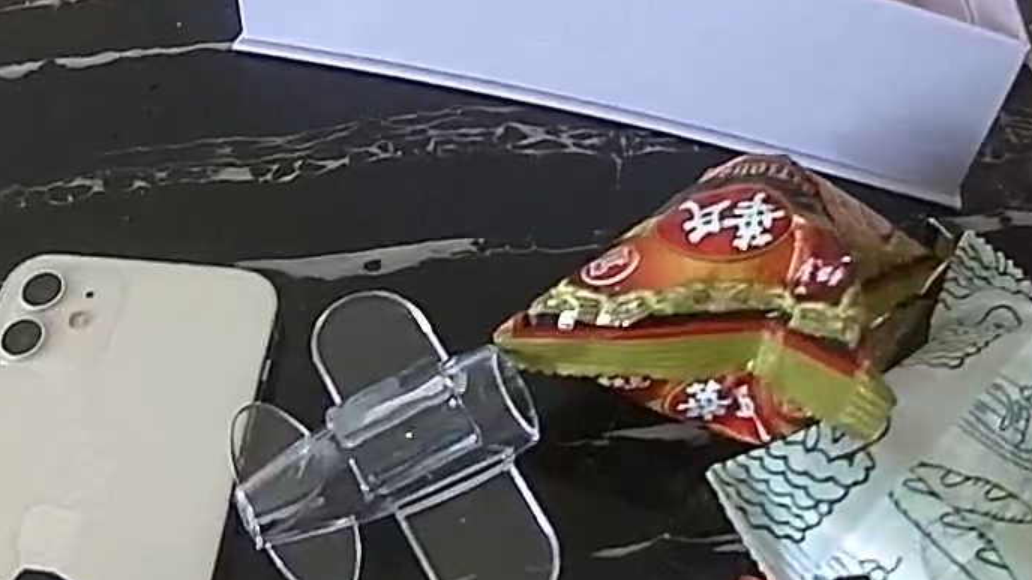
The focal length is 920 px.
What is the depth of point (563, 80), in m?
0.252
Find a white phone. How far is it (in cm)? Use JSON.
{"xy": [131, 475], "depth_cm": 17.7}
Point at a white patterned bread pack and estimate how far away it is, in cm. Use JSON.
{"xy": [974, 477], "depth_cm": 14.3}
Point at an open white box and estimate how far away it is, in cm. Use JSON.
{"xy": [599, 57], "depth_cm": 24.2}
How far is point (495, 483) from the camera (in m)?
0.184
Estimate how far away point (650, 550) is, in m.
0.178
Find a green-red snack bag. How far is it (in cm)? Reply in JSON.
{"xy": [749, 312], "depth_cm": 15.9}
